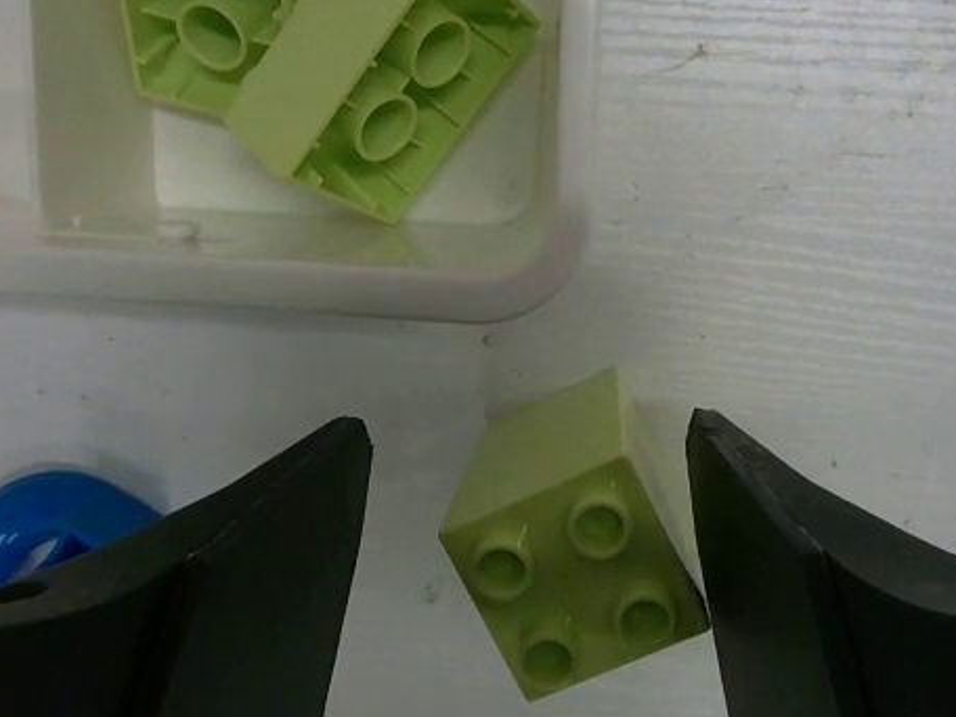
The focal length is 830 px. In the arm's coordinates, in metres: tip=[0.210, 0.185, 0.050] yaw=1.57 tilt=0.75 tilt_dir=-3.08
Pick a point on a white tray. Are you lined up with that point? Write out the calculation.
White tray: pixel (32, 181)
Spot straight below the gripper: (526, 431)
Error right in the picture ~ -0.079 m
Error up in the picture ~ 0.046 m
Picture right, in the arm's axes = (cos(yaw), sin(yaw)) = (cos(1.57), sin(1.57)) = (0.001, 1.000)
Picture up, in the arm's axes = (-sin(yaw), cos(yaw)) = (-1.000, 0.001)
Move = error right * picture right + error up * picture up = -0.079 * (0.001, 1.000) + 0.046 * (-1.000, 0.001) = (-0.046, -0.079) m
Goal = tip + move = (0.210, 0.185) + (-0.046, -0.079) = (0.164, 0.106) m
Length of the move = sqrt((-0.046)**2 + (-0.079)**2) = 0.091 m
Lined up (within 0.02 m)? 0.091 >= 0.02, so no
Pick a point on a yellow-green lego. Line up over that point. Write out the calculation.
Yellow-green lego: pixel (562, 554)
Spot straight below the gripper: (526, 431)
Error right in the picture ~ 0.008 m
Error up in the picture ~ -0.011 m
Picture right, in the arm's axes = (cos(yaw), sin(yaw)) = (cos(1.57), sin(1.57)) = (0.001, 1.000)
Picture up, in the arm's axes = (-sin(yaw), cos(yaw)) = (-1.000, 0.001)
Move = error right * picture right + error up * picture up = 0.008 * (0.001, 1.000) + (-0.011) * (-1.000, 0.001) = (0.011, 0.008) m
Goal = tip + move = (0.210, 0.185) + (0.011, 0.008) = (0.221, 0.193) m
Length of the move = sqrt(0.011**2 + 0.008**2) = 0.014 m
Lined up before the move (within 0.02 m)? 0.014 < 0.02, so yes
